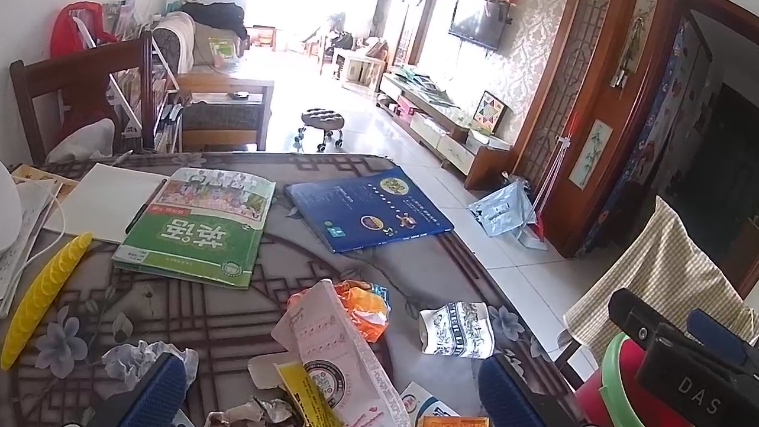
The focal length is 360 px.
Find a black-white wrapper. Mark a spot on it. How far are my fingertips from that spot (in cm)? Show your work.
Where the fingertips would meet: pixel (332, 352), depth ≈ 13.1 cm
Black-white wrapper: pixel (457, 329), depth ≈ 38.7 cm
Ahead = object depth − fingertip depth = 38.7 − 13.1 = 25.6 cm
Right of the fingertips ≈ 14.0 cm
Down from the fingertips ≈ 4.6 cm
Straight-line distance = √(ahead² + right² + down²) = √(25.6² + 14.0² + 4.6²) = 29.5 cm
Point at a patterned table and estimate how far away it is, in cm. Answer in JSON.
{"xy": [215, 320], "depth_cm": 38.6}
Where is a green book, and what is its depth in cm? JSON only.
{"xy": [203, 232], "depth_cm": 47.5}
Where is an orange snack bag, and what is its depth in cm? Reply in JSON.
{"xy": [362, 306], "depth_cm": 37.4}
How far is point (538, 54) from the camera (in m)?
2.12
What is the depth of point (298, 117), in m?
3.05
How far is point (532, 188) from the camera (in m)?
2.28
